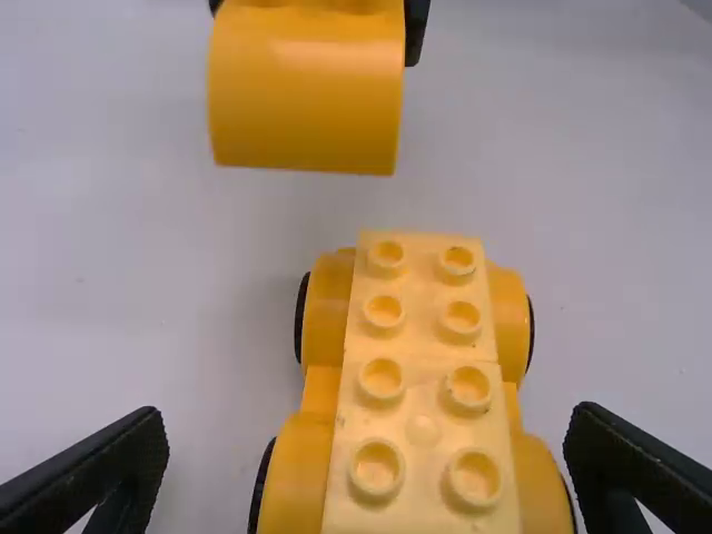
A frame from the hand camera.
The depth at pixel column 383, row 223 is 0.176 m.
As far as I can tell, pixel column 493, row 304 is 0.110 m from the camera.
The depth of pixel column 38, row 126 is 0.217 m.
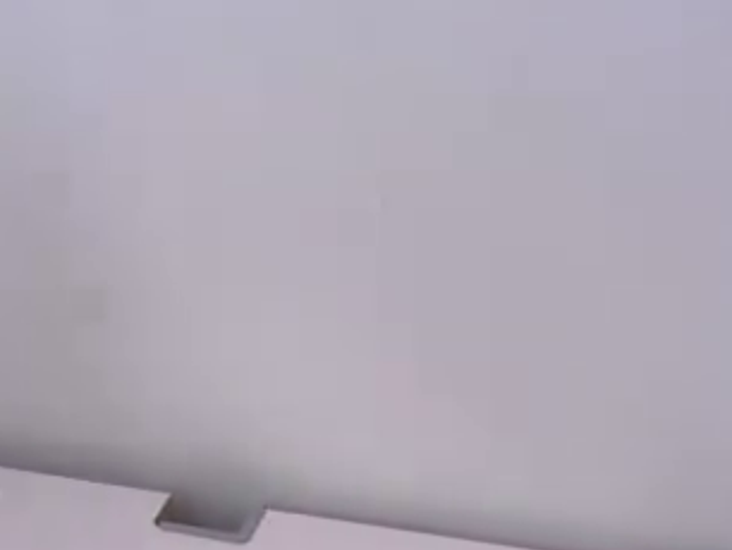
The depth at pixel column 525, row 541 is 0.551 m.
As far as I can tell, pixel column 484, row 25 is 0.418 m from the camera.
The depth of pixel column 517, row 548 is 0.522 m.
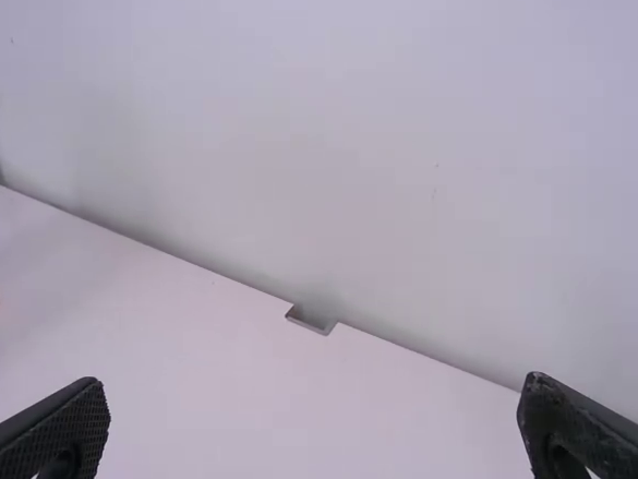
The depth at pixel column 446, row 417 is 0.452 m.
As far as I can tell, pixel column 395, row 216 is 0.483 m from the camera.
The depth of pixel column 460, row 303 is 0.496 m.
